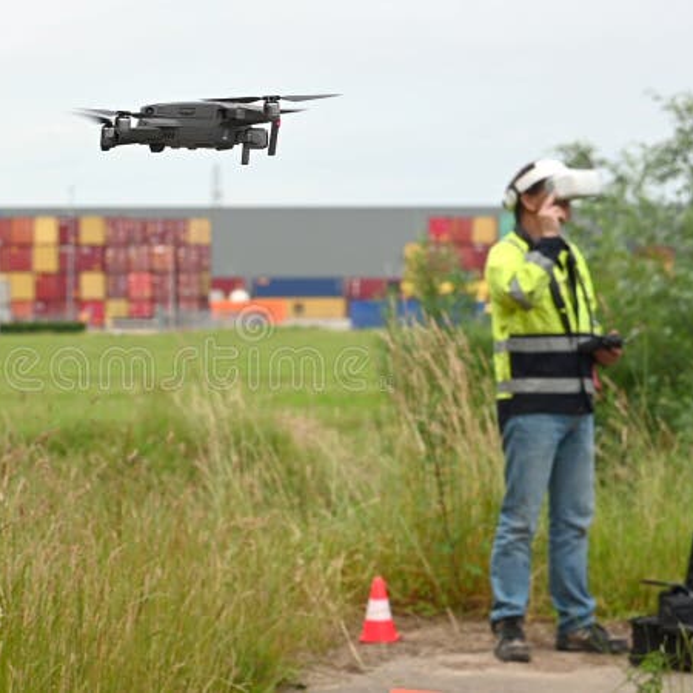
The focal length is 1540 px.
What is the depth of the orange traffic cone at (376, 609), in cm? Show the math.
Edge pixels: (382, 577), (367, 644)
True size: about 32.3 cm
Size in pixels = sqrt((382 - 367)^2 + (644 - 577)^2) = 69 px
Depth = focal length * true size / size in pixels = 1540 * 32.3 / 69 = 720.9 cm
